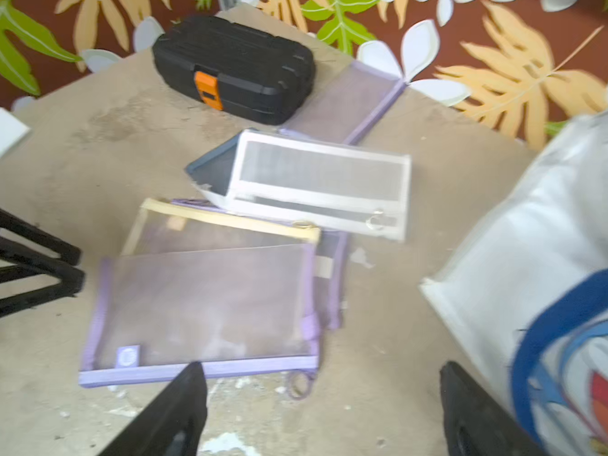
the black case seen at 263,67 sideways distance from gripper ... 9.3 cm left.
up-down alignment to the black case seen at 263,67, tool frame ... 5.4 cm up.
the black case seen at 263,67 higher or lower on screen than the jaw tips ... Higher.
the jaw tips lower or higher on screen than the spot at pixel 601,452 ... Higher.
